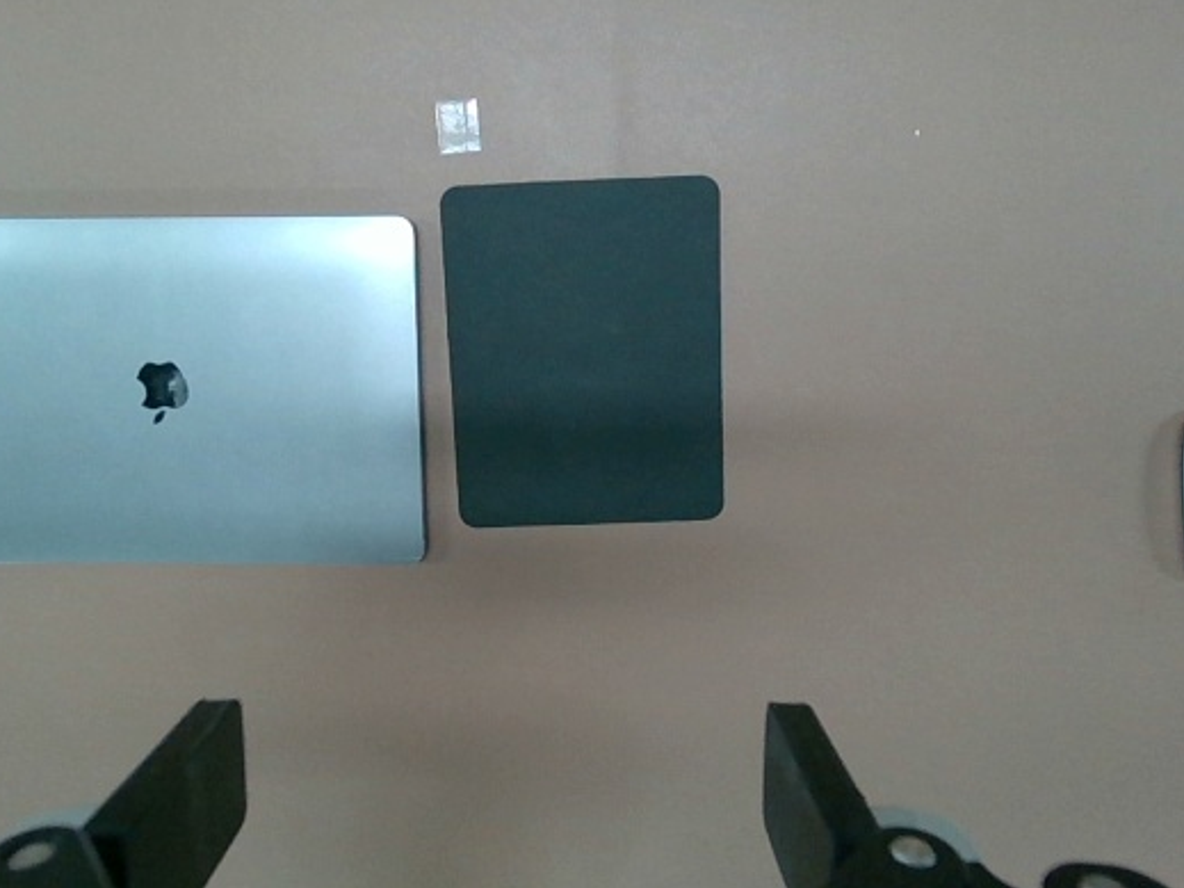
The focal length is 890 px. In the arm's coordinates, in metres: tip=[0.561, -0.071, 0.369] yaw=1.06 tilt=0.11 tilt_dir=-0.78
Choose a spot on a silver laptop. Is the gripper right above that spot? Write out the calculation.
Silver laptop: at (151, 389)
Spot straight below the gripper: (561, 375)
Gap right in the picture ≈ -0.245 m
Gap up in the picture ≈ -0.003 m
Picture right, in the arm's axes = (cos(yaw), sin(yaw)) = (cos(1.06), sin(1.06)) = (0.489, 0.872)
Picture up, in the arm's axes = (-sin(yaw), cos(yaw)) = (-0.872, 0.489)
Move = gap right × picture right + gap up × picture up = -0.245 × (0.489, 0.872) + (-0.003) × (-0.872, 0.489) = (-0.117, -0.215) m
Goal = tip + move = (0.561, -0.071) + (-0.117, -0.215) = (0.444, -0.286) m
Distance to move = √((-0.117)² + (-0.215)²) = 0.245 m
Lined up (within 0.02 m)? 0.245 ≥ 0.02, so no
